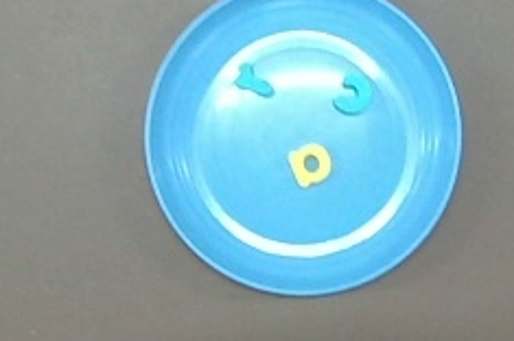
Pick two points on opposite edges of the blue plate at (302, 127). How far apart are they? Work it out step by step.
Physical size ≈ 19.8 cm
Edges: (147, 136), (460, 136)
Size in the image = 460 - 147 = 313 px
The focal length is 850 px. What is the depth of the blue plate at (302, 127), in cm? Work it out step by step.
Depth = focal length * physical size / size in the image = 850 * 19.8 / 313 = 53.8 cm
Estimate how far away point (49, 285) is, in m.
0.562
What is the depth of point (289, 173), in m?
0.551
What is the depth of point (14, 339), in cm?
56.5
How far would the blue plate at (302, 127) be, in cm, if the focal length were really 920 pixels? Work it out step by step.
Depth = focal length * physical size / size in the image = 920 * 19.8 / 313 = 58.2 cm
